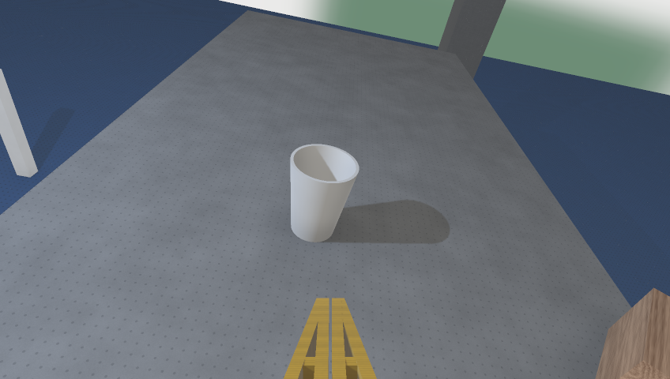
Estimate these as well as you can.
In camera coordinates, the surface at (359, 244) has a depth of 0.407 metres.
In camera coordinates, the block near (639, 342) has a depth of 0.293 metres.
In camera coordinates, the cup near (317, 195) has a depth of 0.348 metres.
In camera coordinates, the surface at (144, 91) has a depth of 2.284 metres.
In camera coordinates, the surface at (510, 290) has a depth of 0.394 metres.
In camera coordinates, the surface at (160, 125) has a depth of 0.523 metres.
